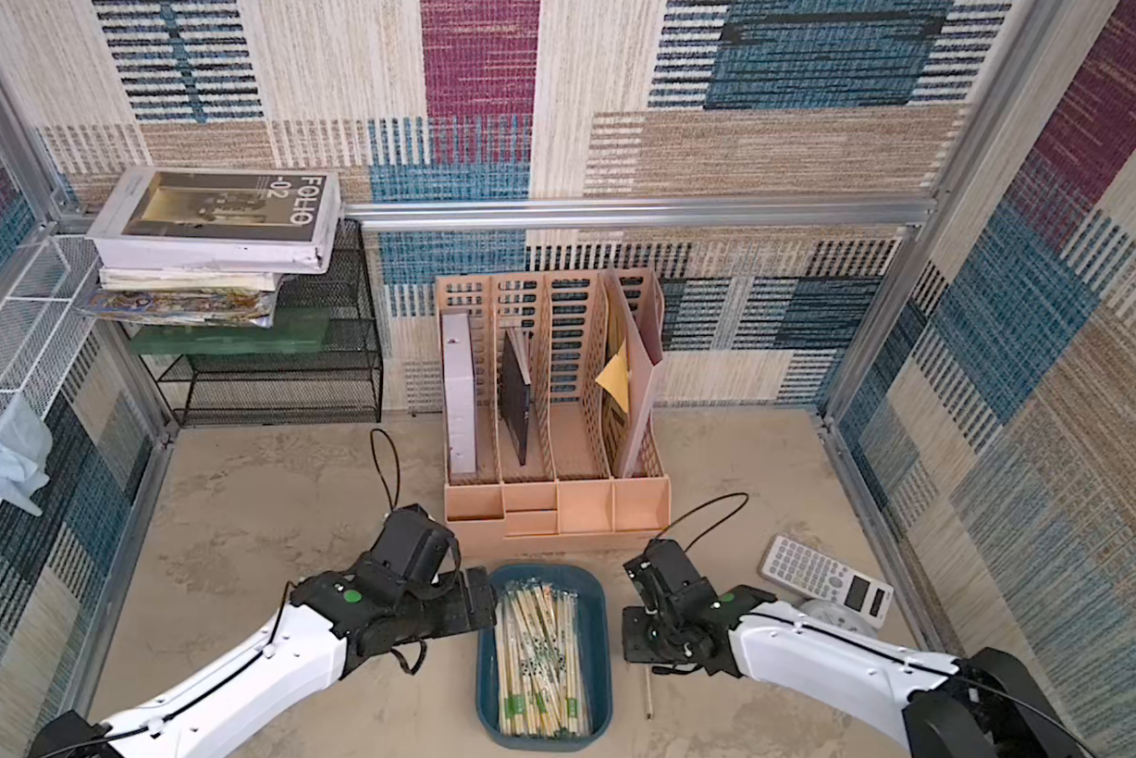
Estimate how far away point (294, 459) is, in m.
1.186
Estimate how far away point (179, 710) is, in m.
0.472
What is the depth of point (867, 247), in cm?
104.2
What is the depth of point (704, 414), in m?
1.249
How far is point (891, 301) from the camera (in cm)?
107.9
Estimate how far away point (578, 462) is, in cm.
116.3
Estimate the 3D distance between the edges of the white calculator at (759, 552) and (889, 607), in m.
0.183
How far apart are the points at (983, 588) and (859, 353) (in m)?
0.426
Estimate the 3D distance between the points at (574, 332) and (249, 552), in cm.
62.1
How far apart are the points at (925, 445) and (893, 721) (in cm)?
69.4
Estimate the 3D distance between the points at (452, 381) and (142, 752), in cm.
66.0
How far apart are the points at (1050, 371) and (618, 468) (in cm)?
51.4
